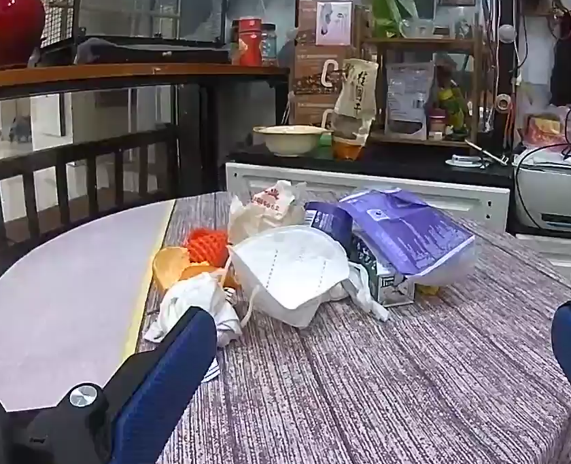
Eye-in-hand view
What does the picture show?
It shows a cluttered pile of packaging and other small items on a table in a room with shelves behind.

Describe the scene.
A pile of mixed items, including a white face mask, a purple packet and crumpled white material, sits on a table with a streaky greyish-purple covering. Behind it are a dark railing, a counter with a bowl and shelves holding packages. Parts of a gripper with blue pads show at the edges.

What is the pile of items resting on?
The pile is on a table with a streaky greyish-purple covering.

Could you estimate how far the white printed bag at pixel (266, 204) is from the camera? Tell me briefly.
451 mm from the camera.

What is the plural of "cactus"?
Cacti or cactuses

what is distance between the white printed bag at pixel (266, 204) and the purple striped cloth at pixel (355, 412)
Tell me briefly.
Estimated: 239 mm.

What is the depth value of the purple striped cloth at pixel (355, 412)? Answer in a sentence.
Its depth is about 291 mm.

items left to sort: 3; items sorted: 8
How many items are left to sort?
3 items

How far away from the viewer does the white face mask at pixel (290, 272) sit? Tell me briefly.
About 377 mm.

